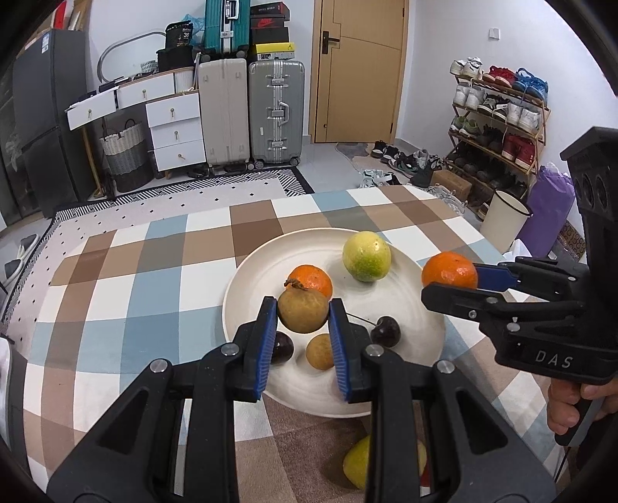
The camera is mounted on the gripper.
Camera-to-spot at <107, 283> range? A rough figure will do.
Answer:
About 27 cm.
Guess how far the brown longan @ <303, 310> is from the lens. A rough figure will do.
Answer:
About 10 cm.
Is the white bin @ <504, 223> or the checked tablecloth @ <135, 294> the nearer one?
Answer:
The checked tablecloth.
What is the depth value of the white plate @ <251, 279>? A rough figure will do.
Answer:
About 27 cm.
